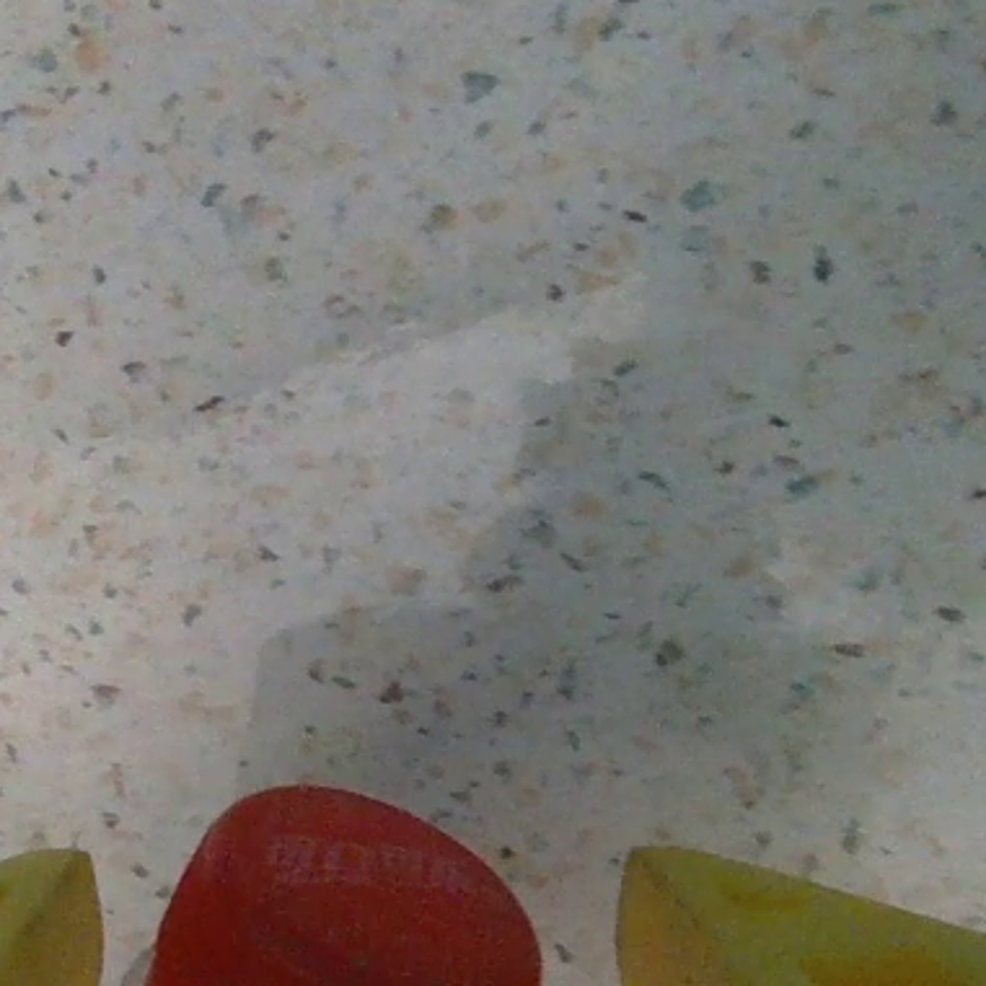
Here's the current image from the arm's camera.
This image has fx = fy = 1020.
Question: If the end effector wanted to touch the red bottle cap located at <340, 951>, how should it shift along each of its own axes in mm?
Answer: 2 mm to the left / 1 mm down / 5 mm back

